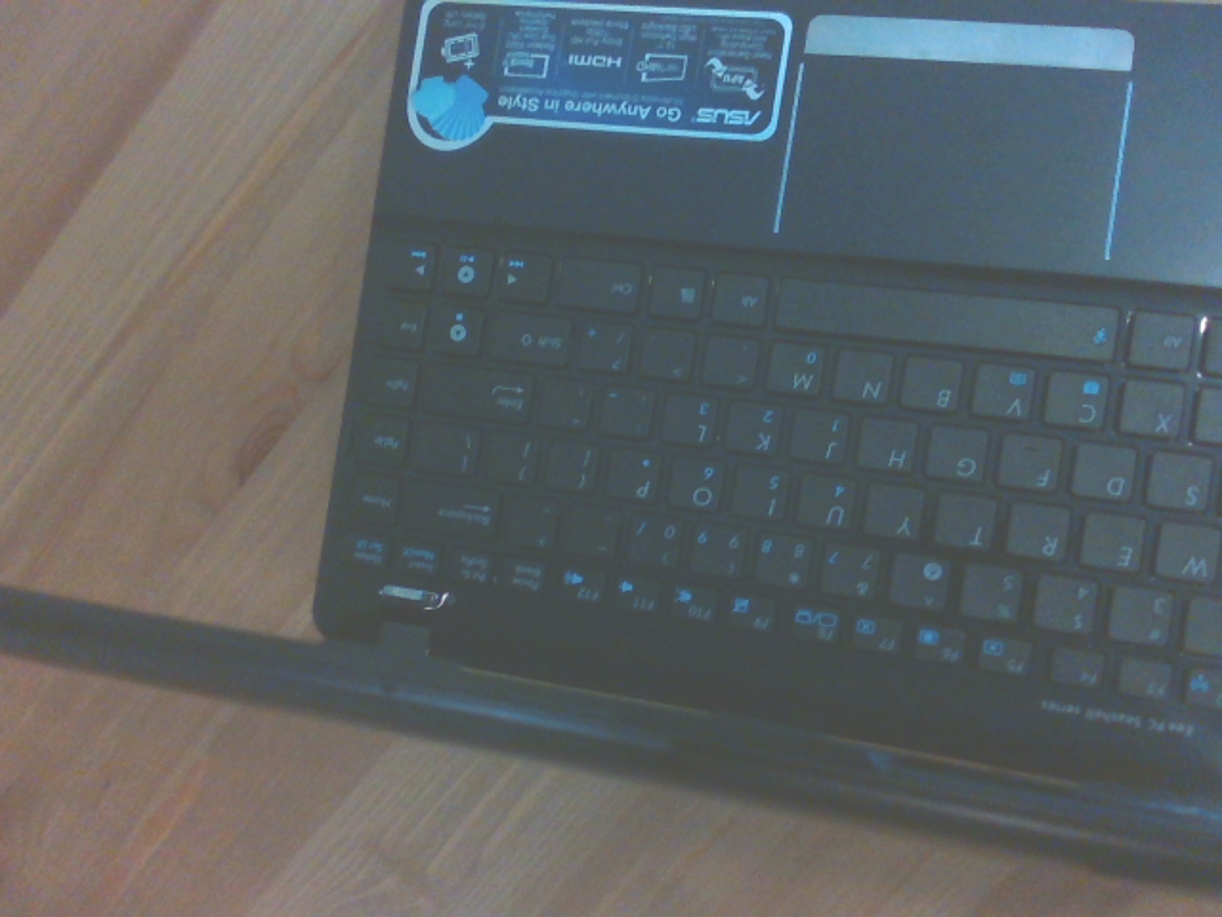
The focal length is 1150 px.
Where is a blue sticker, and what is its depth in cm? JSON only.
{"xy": [590, 75], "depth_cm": 34.4}
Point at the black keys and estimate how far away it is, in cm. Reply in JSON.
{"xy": [802, 497], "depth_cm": 32.5}
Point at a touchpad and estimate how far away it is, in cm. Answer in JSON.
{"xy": [955, 163], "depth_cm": 32.2}
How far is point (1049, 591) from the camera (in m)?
0.311
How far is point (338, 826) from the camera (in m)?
0.374
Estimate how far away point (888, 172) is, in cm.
32.6
